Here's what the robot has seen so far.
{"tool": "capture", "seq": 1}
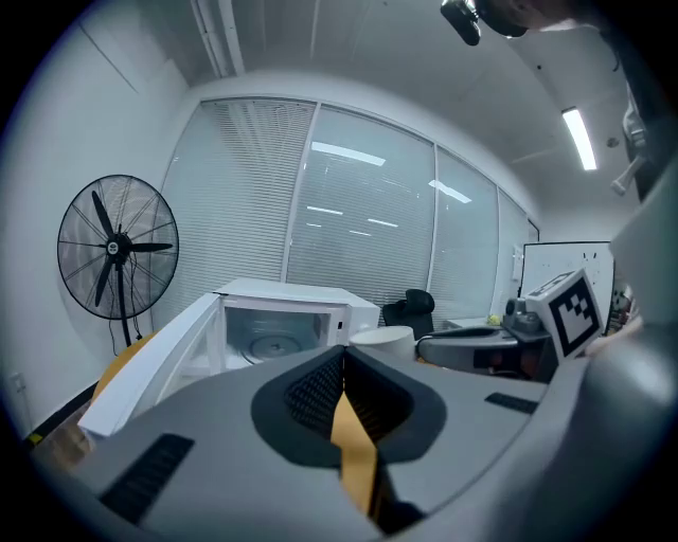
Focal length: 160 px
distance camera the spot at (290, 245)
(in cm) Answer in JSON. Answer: {"estimate_cm": 97.6}
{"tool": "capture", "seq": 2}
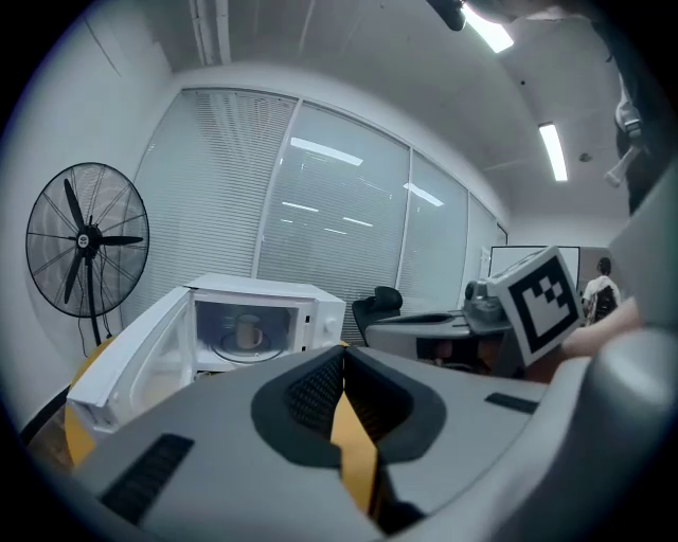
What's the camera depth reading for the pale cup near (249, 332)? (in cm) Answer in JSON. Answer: {"estimate_cm": 43.7}
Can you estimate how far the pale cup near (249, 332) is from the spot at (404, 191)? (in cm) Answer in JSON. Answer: {"estimate_cm": 152.1}
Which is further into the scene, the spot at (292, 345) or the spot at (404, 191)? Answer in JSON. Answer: {"estimate": "spot at (404, 191)"}
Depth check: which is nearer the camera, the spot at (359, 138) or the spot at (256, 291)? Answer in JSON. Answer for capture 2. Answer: {"estimate": "spot at (256, 291)"}
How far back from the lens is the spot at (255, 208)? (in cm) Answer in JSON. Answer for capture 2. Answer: {"estimate_cm": 90.4}
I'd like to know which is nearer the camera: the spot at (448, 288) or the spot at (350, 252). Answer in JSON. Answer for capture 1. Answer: {"estimate": "spot at (350, 252)"}
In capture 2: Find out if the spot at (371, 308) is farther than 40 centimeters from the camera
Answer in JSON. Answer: {"estimate": true}
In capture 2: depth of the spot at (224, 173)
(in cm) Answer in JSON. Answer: {"estimate_cm": 80.3}
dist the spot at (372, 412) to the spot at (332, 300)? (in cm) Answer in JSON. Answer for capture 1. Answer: {"estimate_cm": 39.0}
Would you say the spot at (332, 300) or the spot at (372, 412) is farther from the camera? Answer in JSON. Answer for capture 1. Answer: {"estimate": "spot at (332, 300)"}
